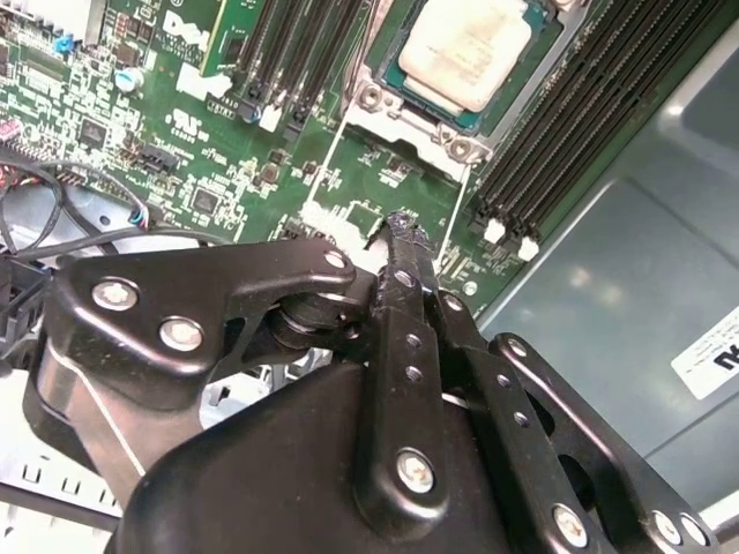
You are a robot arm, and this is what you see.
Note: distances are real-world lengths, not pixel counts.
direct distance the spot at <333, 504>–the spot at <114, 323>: 39 mm
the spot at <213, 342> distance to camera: 71 mm
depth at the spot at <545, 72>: 193 mm
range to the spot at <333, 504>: 59 mm
